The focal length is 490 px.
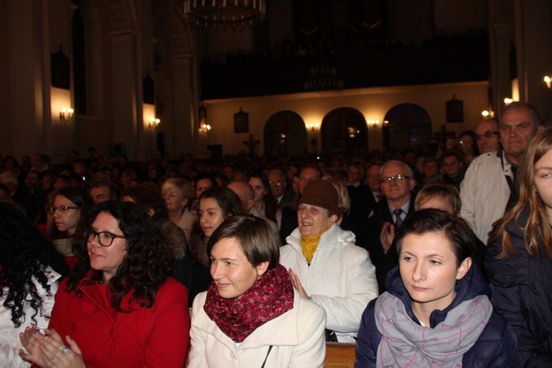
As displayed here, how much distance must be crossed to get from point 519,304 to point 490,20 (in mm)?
18733

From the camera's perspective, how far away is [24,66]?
1284 cm

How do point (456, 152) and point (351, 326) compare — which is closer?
point (351, 326)

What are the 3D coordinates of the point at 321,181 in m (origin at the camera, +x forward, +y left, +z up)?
(3.63, -0.34, 0.02)

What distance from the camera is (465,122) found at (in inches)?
870

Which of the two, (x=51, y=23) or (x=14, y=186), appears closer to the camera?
(x=14, y=186)

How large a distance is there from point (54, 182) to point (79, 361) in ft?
18.1

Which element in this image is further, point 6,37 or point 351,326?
point 6,37

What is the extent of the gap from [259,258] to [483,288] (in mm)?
1037

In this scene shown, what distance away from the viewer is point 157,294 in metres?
2.50

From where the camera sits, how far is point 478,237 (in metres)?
4.06

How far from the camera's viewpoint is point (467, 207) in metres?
4.09

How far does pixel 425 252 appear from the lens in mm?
2098

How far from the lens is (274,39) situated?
26612mm

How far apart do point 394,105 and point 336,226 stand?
20.8 metres

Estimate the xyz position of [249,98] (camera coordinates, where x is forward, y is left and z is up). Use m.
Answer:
(23.18, 1.26, 4.09)

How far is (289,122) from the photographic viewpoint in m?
24.6

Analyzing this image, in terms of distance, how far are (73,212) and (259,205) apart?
247cm

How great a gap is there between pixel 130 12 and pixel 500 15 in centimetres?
1327

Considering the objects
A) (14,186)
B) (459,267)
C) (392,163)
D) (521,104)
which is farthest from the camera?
(14,186)

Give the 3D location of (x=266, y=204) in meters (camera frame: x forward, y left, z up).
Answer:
(6.13, 0.12, -0.25)

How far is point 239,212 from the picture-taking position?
155 inches

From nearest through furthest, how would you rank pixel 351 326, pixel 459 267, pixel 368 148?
pixel 459 267 < pixel 351 326 < pixel 368 148
